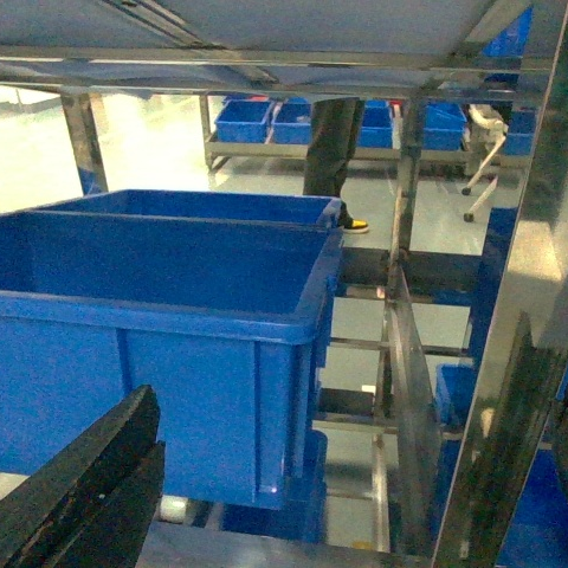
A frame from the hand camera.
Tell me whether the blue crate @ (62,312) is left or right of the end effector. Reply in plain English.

Compared with the jaws, the blue crate @ (62,312) is off to the left.

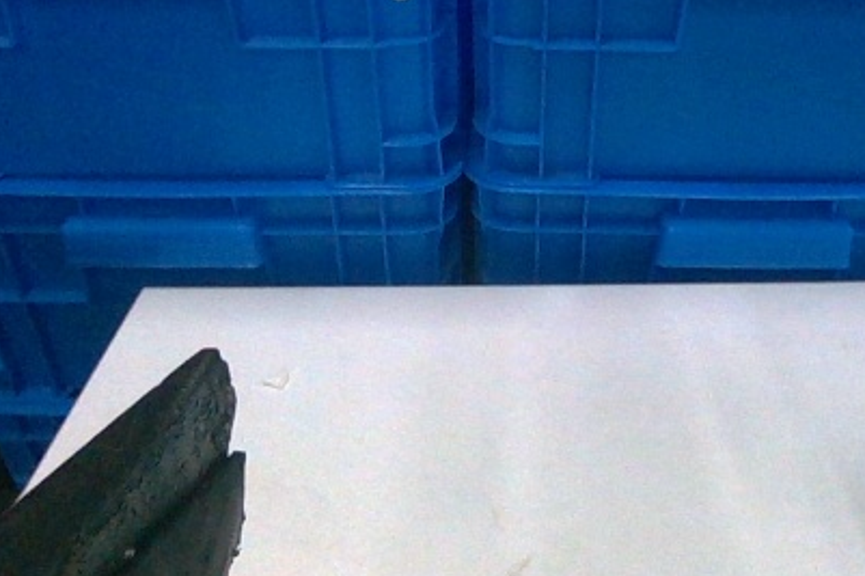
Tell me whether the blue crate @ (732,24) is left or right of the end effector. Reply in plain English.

Compared with the jaws, the blue crate @ (732,24) is off to the right.

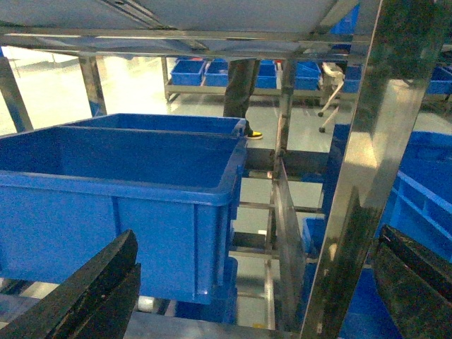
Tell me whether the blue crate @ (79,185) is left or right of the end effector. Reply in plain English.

Compared with the jaws, the blue crate @ (79,185) is off to the left.

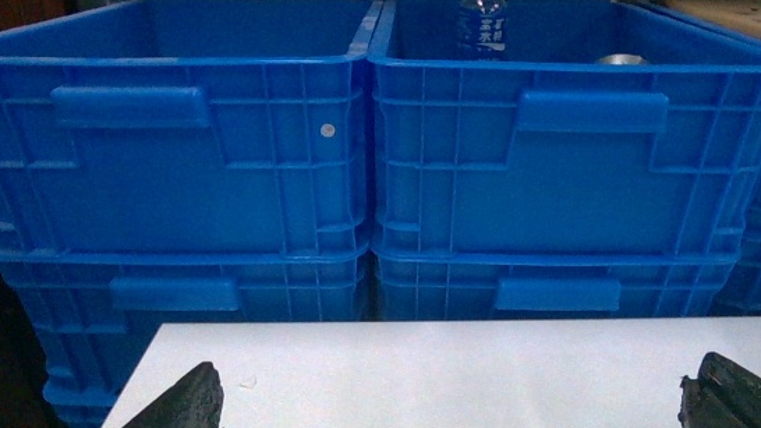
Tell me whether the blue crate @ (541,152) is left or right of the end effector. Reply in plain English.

Compared with the jaws, the blue crate @ (541,152) is off to the right.

